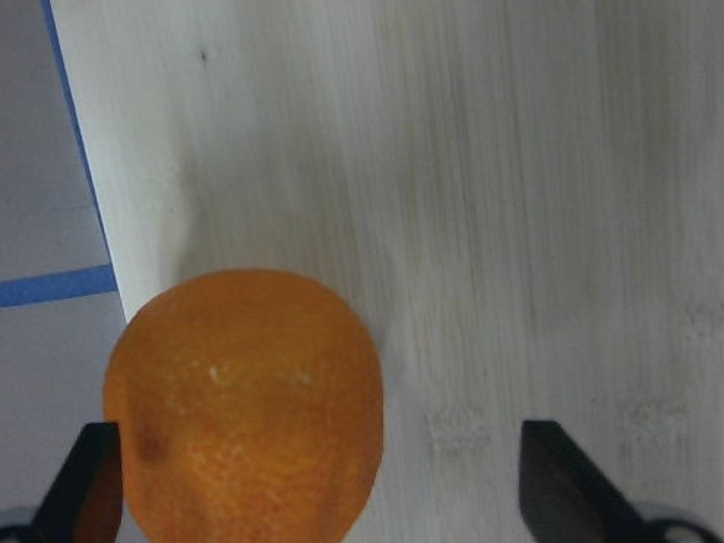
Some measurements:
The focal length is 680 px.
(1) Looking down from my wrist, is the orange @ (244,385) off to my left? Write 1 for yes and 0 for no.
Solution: 1
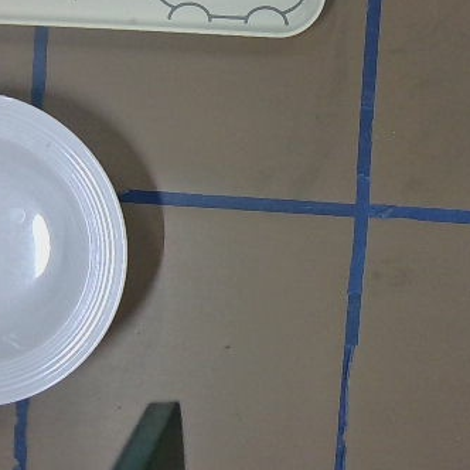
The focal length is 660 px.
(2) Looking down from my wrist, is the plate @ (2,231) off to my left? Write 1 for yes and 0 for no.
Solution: 1
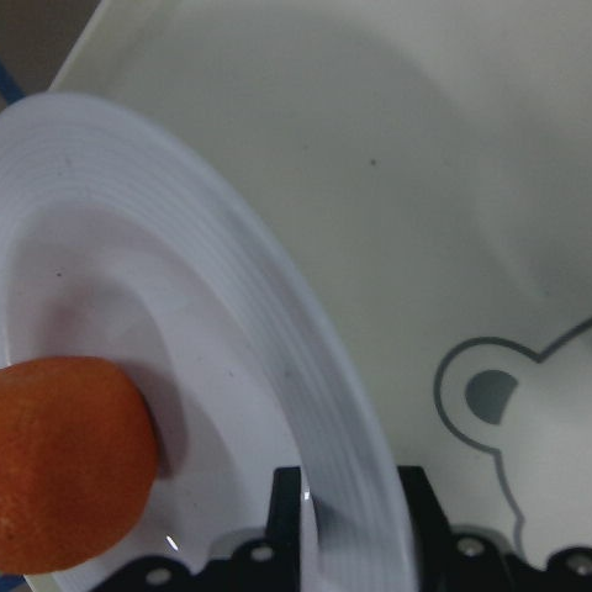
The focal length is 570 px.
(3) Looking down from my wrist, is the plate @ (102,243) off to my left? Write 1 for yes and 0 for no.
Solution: 1
